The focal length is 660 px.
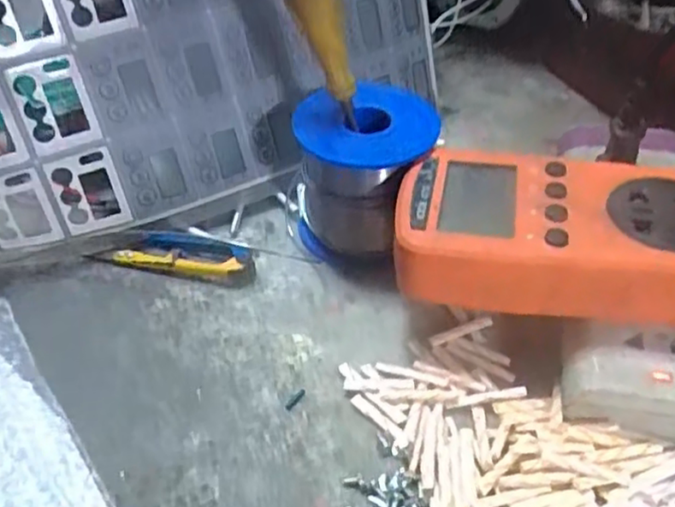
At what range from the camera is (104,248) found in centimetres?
32.0

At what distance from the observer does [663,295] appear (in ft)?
0.780

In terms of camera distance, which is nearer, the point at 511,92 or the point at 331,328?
the point at 331,328

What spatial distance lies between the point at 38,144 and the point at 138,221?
0.057 meters

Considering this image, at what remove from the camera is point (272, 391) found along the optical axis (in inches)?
10.49

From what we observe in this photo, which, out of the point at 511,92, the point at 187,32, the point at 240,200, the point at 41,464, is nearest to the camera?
the point at 41,464

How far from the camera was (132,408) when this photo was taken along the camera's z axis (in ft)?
0.855

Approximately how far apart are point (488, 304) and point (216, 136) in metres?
0.158

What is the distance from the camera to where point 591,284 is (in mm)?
239

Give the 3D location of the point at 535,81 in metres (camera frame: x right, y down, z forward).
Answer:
(0.132, -0.114, 0.437)

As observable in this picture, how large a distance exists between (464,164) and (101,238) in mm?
176

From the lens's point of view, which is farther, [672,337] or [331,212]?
[331,212]

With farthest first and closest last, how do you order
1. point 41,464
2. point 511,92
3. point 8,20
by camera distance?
point 511,92 > point 8,20 > point 41,464

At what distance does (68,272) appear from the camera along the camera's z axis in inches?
12.41

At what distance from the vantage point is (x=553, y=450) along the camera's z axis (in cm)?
24.0

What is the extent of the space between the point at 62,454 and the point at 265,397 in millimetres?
78

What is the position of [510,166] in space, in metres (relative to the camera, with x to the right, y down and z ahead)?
(0.073, -0.037, 0.276)

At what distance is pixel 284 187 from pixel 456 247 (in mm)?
129

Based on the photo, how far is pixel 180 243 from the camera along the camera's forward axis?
32.3cm

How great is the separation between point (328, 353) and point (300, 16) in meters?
0.142

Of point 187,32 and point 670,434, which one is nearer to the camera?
point 670,434

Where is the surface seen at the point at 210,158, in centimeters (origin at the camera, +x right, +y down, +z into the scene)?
(-6.3, -4.7, 32.5)

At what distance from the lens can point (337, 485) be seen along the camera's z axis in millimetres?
237
